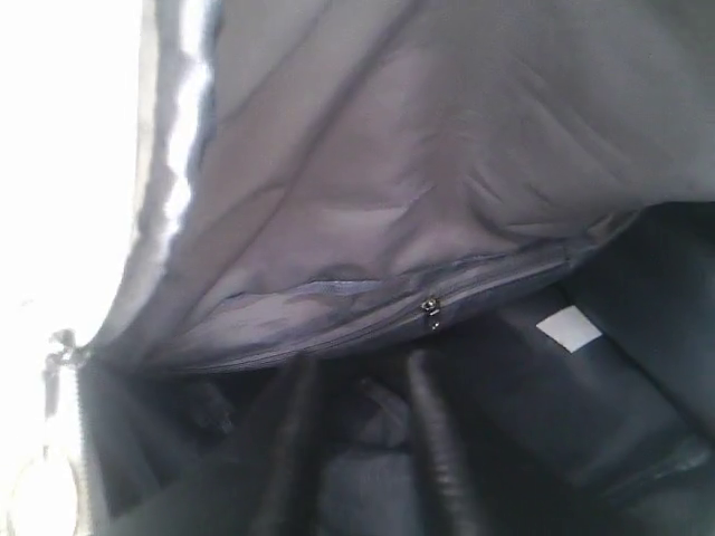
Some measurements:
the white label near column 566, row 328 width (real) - 2.6 cm
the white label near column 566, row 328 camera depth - 35.0 cm
